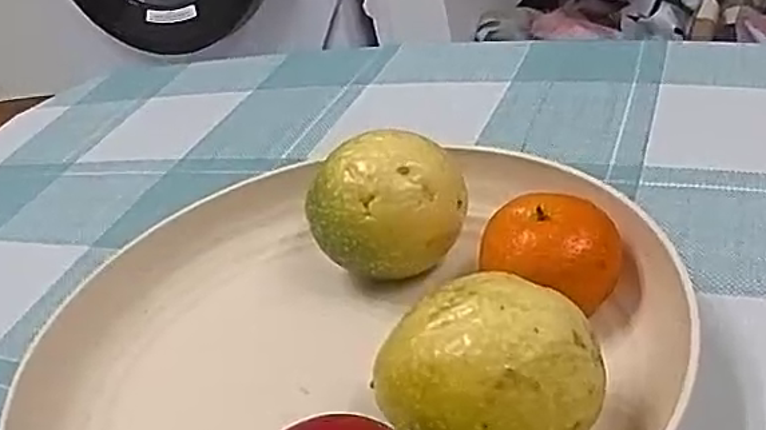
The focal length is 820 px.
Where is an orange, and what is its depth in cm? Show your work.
Location: (562, 245)
Edges: (491, 216), (621, 270)
Size in pixels = √((621 − 491)² + (270 − 216)²) = 141 px
Physical size ≈ 4.0 cm
Distance = focal length × physical size / size in pixels = 820 × 4.0 / 141 = 23.3 cm
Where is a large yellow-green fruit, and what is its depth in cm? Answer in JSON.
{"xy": [487, 371], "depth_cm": 16.8}
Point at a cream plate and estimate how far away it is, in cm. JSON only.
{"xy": [219, 329], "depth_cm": 27.3}
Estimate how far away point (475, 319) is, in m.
0.174
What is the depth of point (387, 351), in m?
0.187
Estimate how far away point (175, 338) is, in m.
0.275
